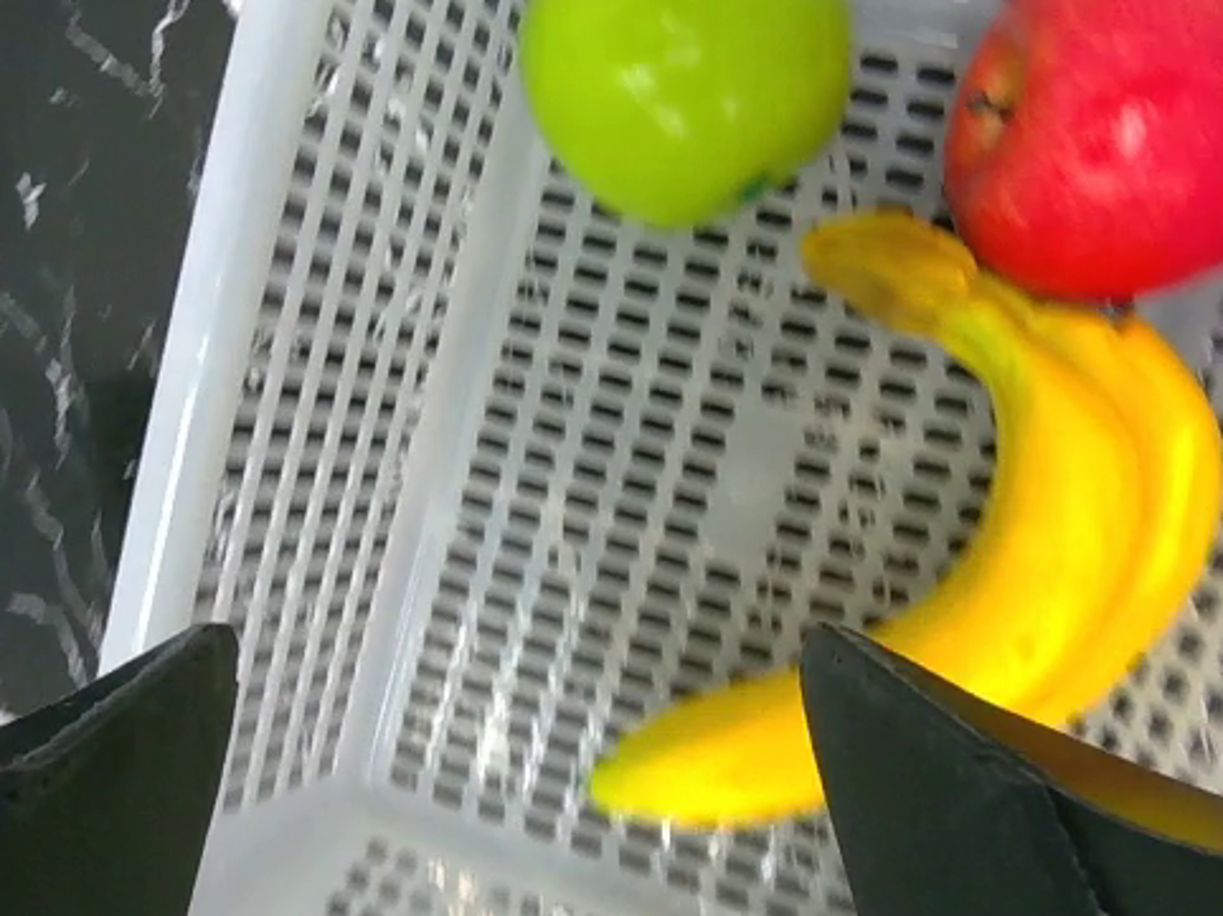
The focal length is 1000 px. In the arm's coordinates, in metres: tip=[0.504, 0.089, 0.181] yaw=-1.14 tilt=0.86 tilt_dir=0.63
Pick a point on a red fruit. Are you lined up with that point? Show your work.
Red fruit: pixel (1140, 115)
Spot straight below the gripper: (640, 564)
Error right in the picture ≈ 0.111 m
Error up in the picture ≈ 0.098 m
Picture right, in the arm's axes = (cos(yaw), sin(yaw)) = (cos(-1.14), sin(-1.14)) = (0.418, -0.909)
Picture up, in the arm's axes = (-sin(yaw), cos(yaw)) = (0.909, 0.418)
Move = error right × picture right + error up × picture up = 0.111 × (0.418, -0.909) + 0.098 × (0.909, 0.418) = (0.135, -0.060) m
Goal = tip + move = (0.504, 0.089) + (0.135, -0.060) = (0.639, 0.029) m
Distance to move = √(0.135² + (-0.060)²) = 0.148 m
Lined up (within 0.02 m)? 0.148 ≥ 0.02, so no
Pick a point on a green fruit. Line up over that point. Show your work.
Green fruit: pixel (683, 46)
Spot straight below the gripper: (640, 564)
Error right in the picture ≈ 0.020 m
Error up in the picture ≈ 0.122 m
Picture right, in the arm's axes = (cos(yaw), sin(yaw)) = (cos(-1.14), sin(-1.14)) = (0.418, -0.909)
Picture up, in the arm's axes = (-sin(yaw), cos(yaw)) = (0.909, 0.418)
Move = error right × picture right + error up × picture up = 0.020 × (0.418, -0.909) + 0.122 × (0.909, 0.418) = (0.119, 0.033) m
Goal = tip + move = (0.504, 0.089) + (0.119, 0.033) = (0.623, 0.122) m
Distance to move = √(0.119² + 0.033²) = 0.123 m
Lined up before the move (within 0.02 m)? 0.123 ≥ 0.02, so no
